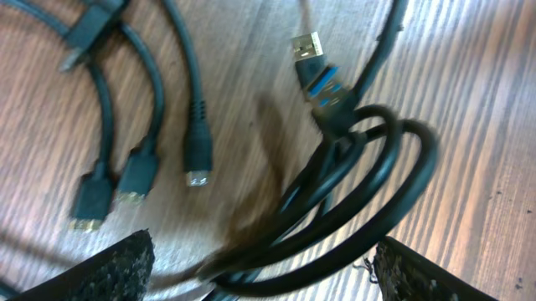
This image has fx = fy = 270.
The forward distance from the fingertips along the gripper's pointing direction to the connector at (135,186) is 42 millimetres.
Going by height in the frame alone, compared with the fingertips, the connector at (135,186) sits higher.
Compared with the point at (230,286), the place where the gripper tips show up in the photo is higher.
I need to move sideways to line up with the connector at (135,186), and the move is 65 millimetres left.
